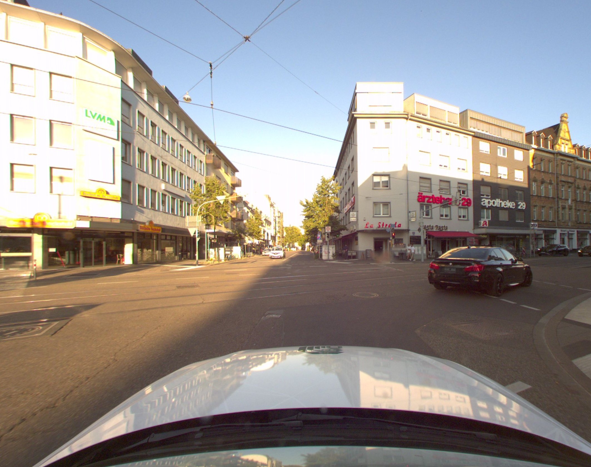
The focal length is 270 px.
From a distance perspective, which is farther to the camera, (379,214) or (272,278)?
(379,214)

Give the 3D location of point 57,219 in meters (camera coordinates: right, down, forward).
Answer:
(-15.41, -0.84, 19.03)

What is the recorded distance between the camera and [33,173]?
18.9 metres

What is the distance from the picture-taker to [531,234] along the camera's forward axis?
3509cm

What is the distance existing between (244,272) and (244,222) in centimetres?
4717

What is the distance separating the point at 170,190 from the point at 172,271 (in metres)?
11.9

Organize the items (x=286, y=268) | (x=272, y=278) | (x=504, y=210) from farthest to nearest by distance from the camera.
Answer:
1. (x=504, y=210)
2. (x=286, y=268)
3. (x=272, y=278)

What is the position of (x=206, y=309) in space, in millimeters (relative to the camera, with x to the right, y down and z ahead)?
(-2040, 1770, 6442)

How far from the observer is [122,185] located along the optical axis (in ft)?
72.4

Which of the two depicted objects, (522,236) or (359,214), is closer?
(359,214)

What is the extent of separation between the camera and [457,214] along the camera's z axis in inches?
1274

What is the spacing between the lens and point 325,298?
7.47 m

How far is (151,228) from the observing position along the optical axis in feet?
73.7

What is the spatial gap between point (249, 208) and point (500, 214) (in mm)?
49517

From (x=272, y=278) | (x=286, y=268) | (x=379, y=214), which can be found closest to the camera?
(x=272, y=278)

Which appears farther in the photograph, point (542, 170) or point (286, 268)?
point (542, 170)

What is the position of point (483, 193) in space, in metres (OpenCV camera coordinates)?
(25.05, -5.26, 34.19)

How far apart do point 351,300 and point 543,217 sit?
49219 mm

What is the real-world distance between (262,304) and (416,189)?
2821 cm

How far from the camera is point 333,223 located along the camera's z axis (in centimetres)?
3309

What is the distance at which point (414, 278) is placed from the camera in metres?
11.4

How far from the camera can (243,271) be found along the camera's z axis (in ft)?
58.2

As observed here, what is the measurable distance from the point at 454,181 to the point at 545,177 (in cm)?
2090
